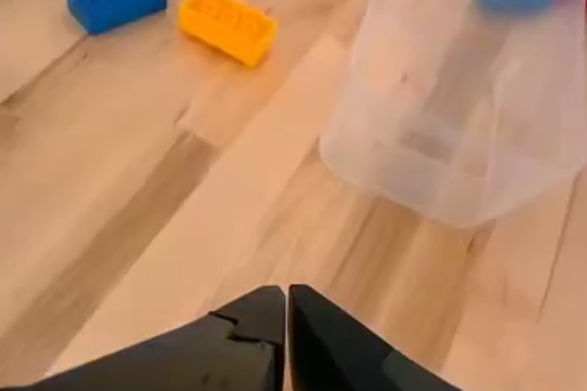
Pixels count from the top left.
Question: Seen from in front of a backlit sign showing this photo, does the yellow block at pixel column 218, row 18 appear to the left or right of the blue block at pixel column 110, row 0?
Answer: Right.

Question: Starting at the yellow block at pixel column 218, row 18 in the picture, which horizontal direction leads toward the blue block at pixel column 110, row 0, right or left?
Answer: Left.

